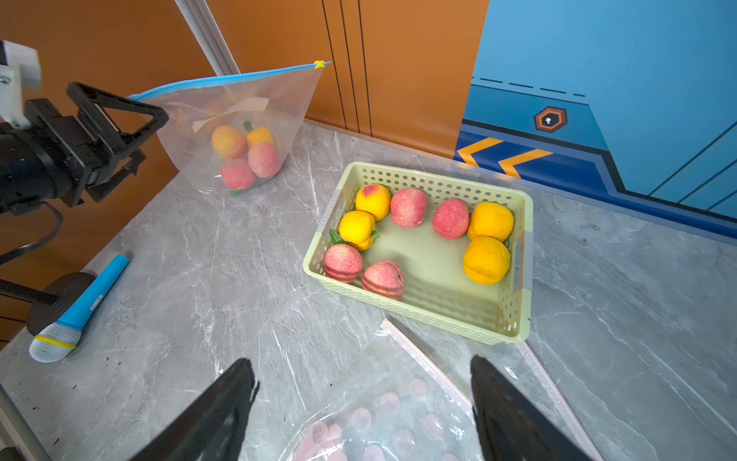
### How far from the camera would you say the orange wall at (398, 60) is? Use a full sentence.
Along the camera's viewing axis, the orange wall at (398, 60) is 46.7 cm out.

### camera to the grey marbled worktop at (239, 259) distance pls
Use a full sentence.
Looking through the camera, the grey marbled worktop at (239, 259) is about 48.8 cm away.

### What is the depth value of pixel (608, 74)? Tell me briefly.
Pixel (608, 74) lies at roughly 34.5 cm from the camera.

### Pick the nearer of pixel (371, 120) and pixel (408, 63). Use a full sentence.
Of pixel (371, 120) and pixel (408, 63), the camera is closer to pixel (408, 63).

### What's the z-distance of pixel (518, 336) from the camera? Tell me briefly.
The camera is separated from pixel (518, 336) by 29.4 cm.

### 70 cm: is pixel (144, 370) farther than that from the camera? Write 1 for yes and 0 for no.
0

### Please tell me whether pixel (353, 115) or pixel (460, 19) is farther from the camera. Use a full sentence.
Measured from the camera, the farther of pixel (353, 115) and pixel (460, 19) is pixel (353, 115).

